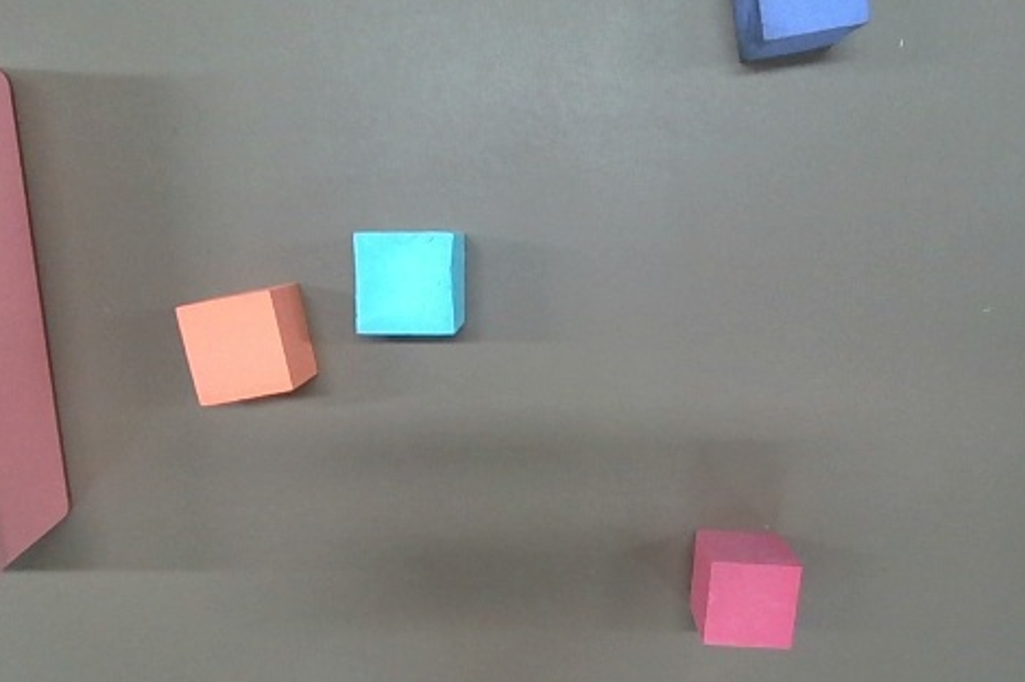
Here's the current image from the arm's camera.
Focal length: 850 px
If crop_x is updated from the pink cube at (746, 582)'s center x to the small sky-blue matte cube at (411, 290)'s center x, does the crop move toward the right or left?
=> left
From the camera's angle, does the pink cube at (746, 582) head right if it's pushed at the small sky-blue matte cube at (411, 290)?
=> no
